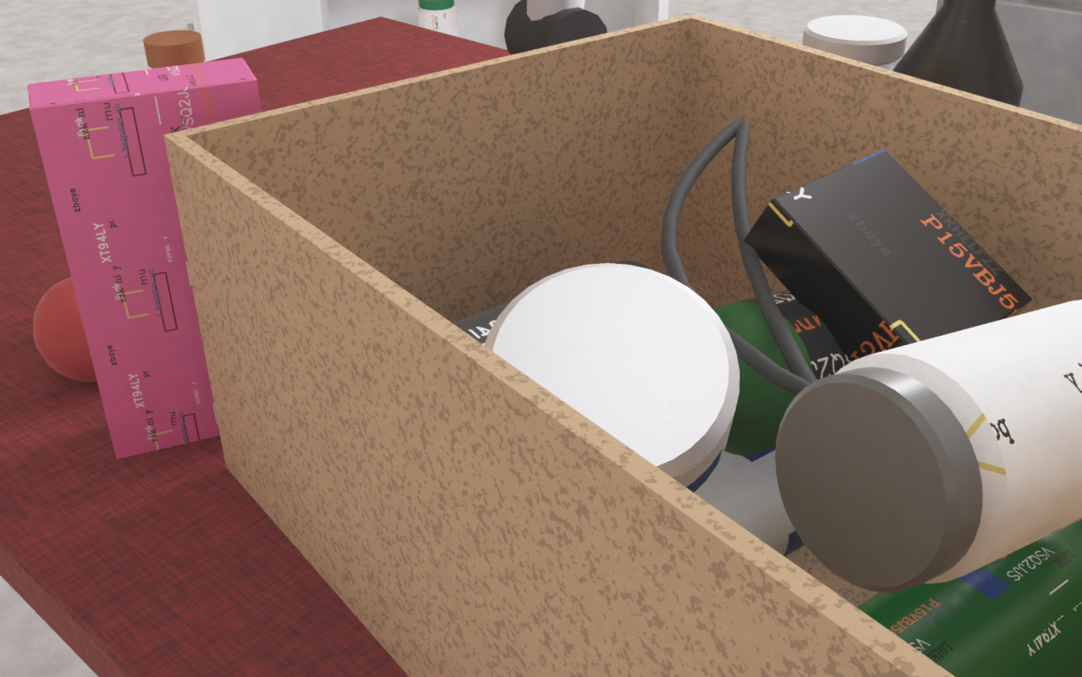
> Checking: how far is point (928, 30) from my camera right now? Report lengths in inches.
23.6
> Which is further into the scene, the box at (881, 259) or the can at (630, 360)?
box
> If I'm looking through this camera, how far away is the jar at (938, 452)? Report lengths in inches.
11.4
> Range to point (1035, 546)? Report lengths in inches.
15.5
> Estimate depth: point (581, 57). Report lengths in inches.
22.7
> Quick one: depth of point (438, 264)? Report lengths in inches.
22.6
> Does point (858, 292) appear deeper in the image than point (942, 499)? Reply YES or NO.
YES.
